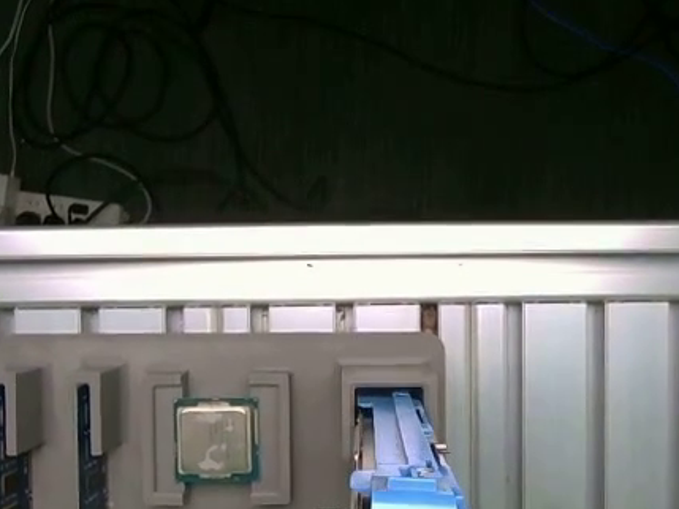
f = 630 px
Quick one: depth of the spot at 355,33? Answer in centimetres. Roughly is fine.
116 centimetres

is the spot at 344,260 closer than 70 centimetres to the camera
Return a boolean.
True

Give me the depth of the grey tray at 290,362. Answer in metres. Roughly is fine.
0.29 metres

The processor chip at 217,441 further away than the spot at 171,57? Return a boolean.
False

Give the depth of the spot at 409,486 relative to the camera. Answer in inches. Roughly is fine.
5 inches

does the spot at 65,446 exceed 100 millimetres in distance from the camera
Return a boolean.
True

